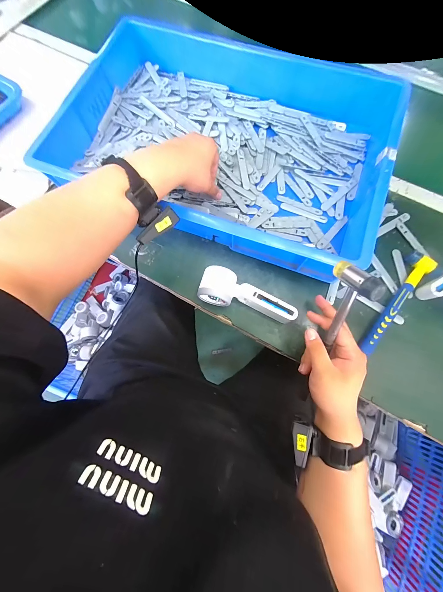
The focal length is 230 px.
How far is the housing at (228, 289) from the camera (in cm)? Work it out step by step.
Edge pixels: (200, 283), (298, 311)
True size ≈ 17.8 cm
Apparent size = √((298 - 200)² + (311 - 283)²) = 102 px
Depth = focal length × true size / apparent size = 230 × 17.8 / 102 = 40.1 cm
